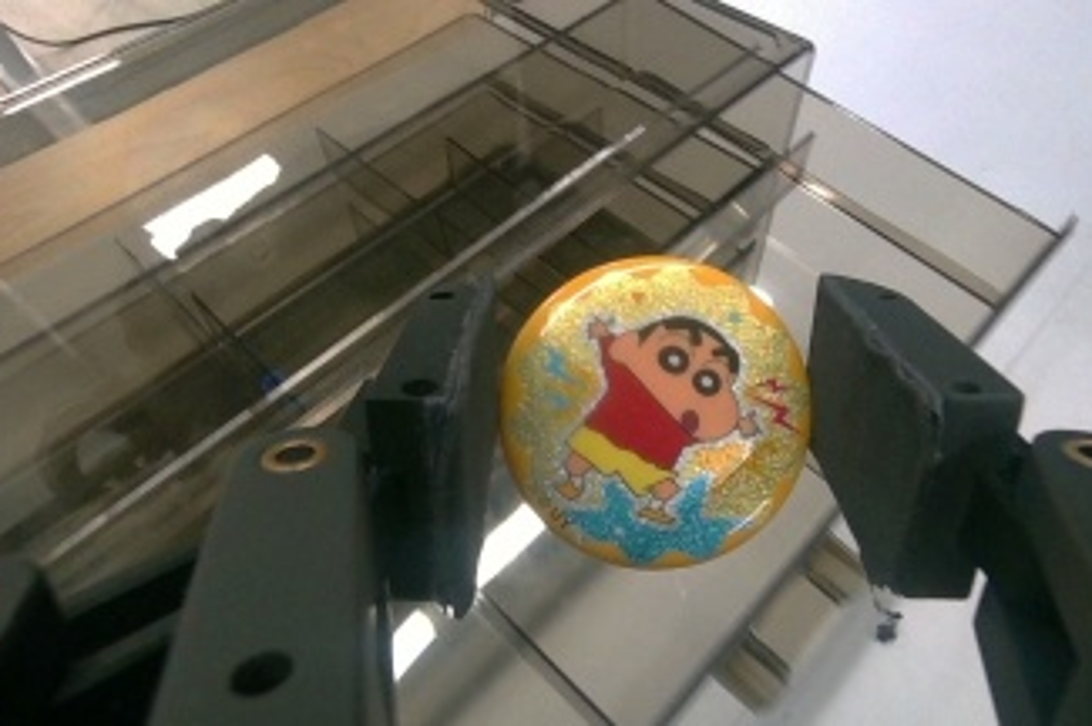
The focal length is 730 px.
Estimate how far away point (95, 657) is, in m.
0.064
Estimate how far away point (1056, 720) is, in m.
0.062
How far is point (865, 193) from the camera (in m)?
0.193
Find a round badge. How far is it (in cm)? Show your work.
Position in the image: (653, 411)
Edges: (655, 257), (655, 566)
Apparent size = 566 - 257 = 309 px
Actual size ~ 4.2 cm
Depth = focal length * actual size / apparent size = 730 * 4.2 / 309 = 9.9 cm
